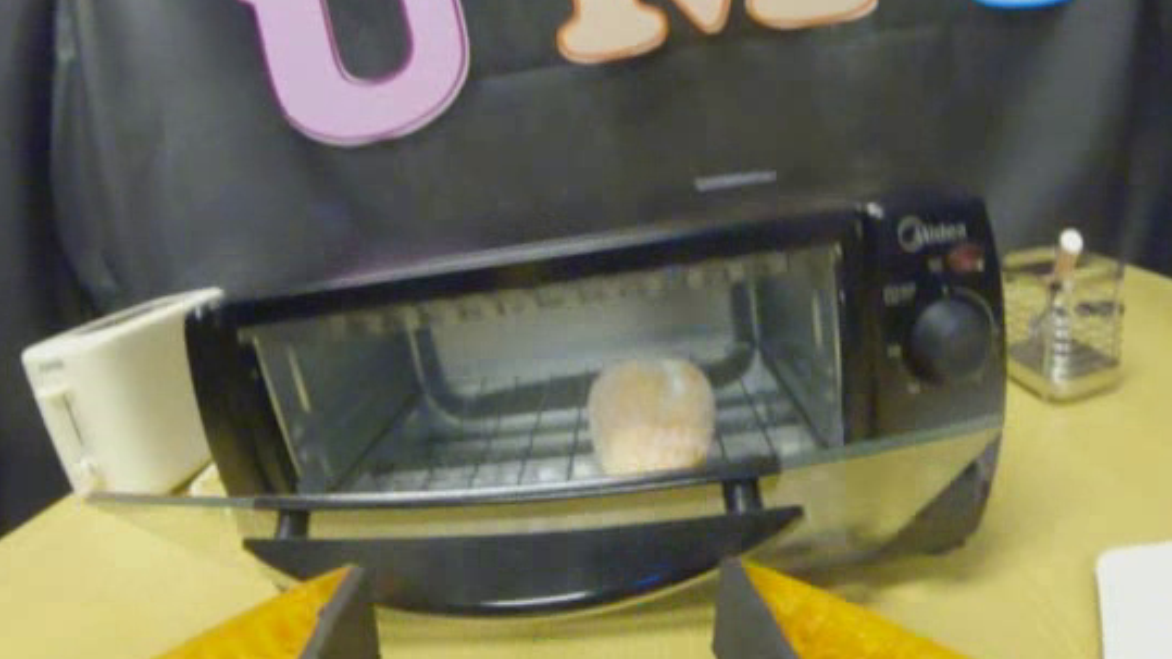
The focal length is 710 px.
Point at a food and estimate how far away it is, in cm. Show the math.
Pixel: (653, 399)
Edge pixels: (590, 420), (713, 409)
Size in pixels = √((713 - 590)² + (420 - 409)²) = 123 px
True size ≈ 5.4 cm
Depth = focal length × true size / size in pixels = 710 × 5.4 / 123 = 31.2 cm
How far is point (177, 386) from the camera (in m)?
0.539
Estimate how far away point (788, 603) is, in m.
0.122
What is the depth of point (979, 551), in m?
0.295
